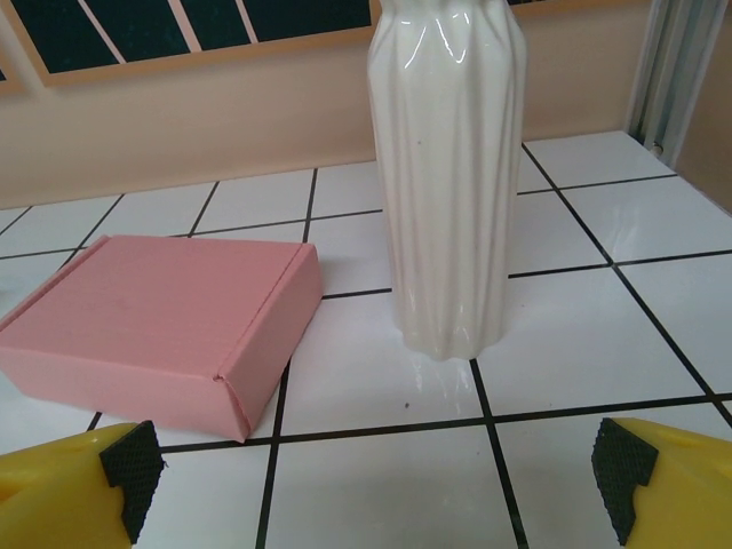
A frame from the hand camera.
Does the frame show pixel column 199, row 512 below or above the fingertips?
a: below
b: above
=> a
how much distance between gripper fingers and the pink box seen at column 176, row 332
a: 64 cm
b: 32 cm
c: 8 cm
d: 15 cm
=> d
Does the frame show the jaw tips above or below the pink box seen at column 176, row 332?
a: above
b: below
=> b
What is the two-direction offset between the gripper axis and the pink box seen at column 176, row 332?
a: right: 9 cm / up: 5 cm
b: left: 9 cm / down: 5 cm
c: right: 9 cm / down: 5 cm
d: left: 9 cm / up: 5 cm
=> b
